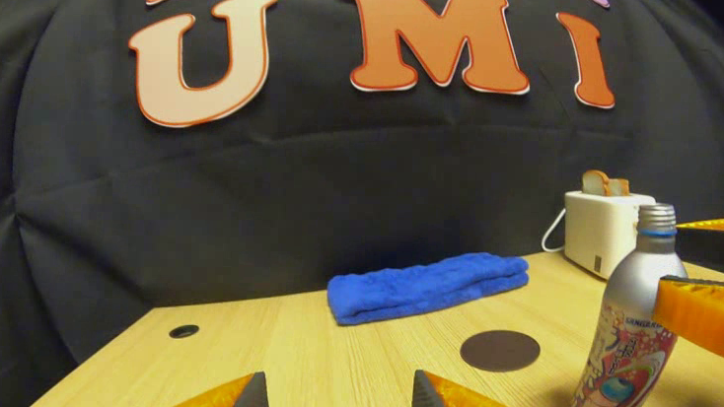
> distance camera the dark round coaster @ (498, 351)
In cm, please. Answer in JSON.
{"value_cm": 30.1}
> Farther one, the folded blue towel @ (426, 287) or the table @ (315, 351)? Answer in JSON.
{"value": "folded blue towel"}
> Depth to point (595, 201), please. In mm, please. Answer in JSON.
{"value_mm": 453}
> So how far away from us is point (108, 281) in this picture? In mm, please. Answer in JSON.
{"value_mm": 500}
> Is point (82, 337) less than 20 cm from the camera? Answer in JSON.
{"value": false}
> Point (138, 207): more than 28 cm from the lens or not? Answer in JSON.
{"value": true}
